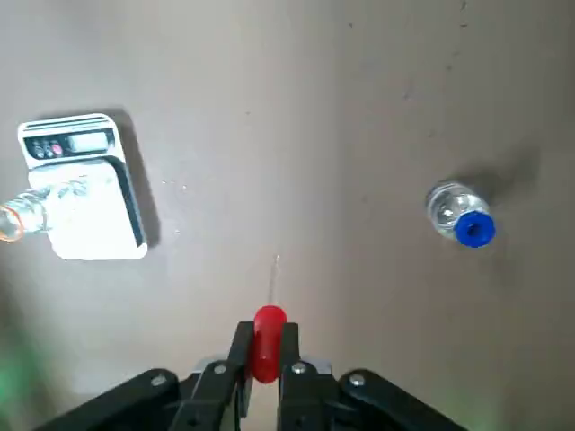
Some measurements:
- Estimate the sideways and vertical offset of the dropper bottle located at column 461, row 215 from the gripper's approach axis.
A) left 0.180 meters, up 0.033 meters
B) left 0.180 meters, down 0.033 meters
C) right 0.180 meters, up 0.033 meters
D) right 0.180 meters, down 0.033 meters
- C
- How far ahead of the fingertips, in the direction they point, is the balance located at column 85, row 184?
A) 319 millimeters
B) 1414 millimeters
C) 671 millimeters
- A
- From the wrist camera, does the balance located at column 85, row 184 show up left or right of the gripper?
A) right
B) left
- B
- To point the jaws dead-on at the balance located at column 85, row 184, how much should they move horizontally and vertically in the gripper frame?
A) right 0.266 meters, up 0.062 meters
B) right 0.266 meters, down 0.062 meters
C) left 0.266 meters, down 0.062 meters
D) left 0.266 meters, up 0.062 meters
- D
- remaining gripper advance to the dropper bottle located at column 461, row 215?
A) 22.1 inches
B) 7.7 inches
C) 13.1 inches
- B
